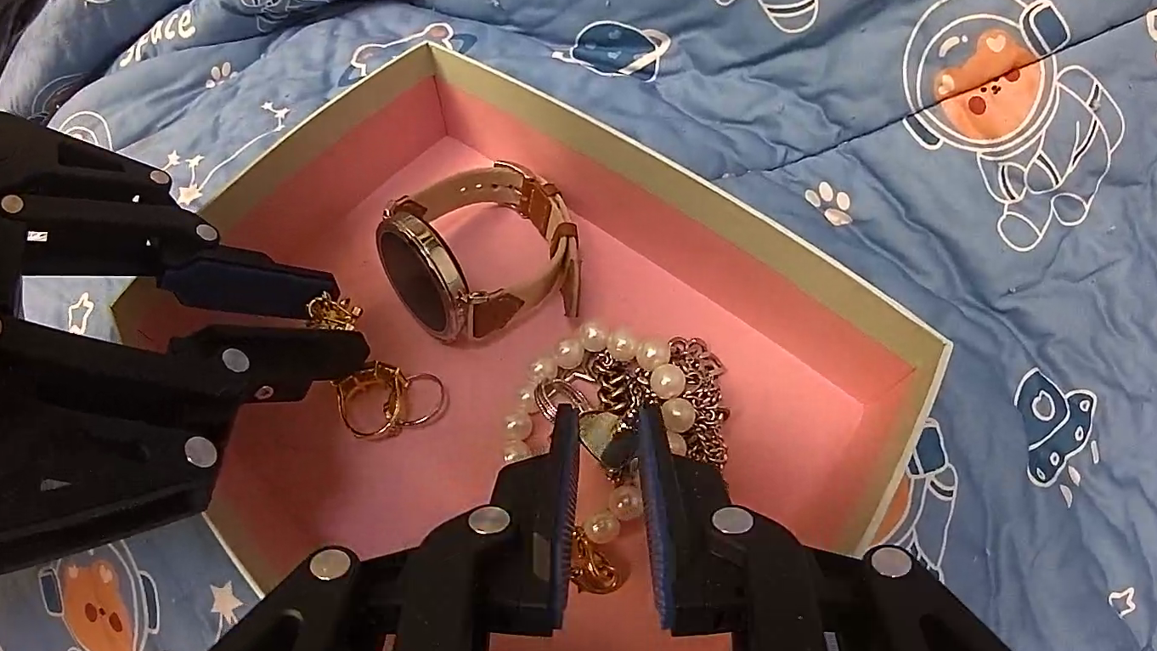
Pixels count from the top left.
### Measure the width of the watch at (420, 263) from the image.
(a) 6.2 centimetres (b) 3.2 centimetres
(a)

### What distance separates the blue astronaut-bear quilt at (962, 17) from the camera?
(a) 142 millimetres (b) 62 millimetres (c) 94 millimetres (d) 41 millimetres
(a)

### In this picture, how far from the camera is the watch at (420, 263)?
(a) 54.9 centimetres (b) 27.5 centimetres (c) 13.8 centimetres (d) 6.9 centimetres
(c)

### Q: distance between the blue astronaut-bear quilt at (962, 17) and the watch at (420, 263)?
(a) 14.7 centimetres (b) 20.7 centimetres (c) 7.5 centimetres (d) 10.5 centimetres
(b)

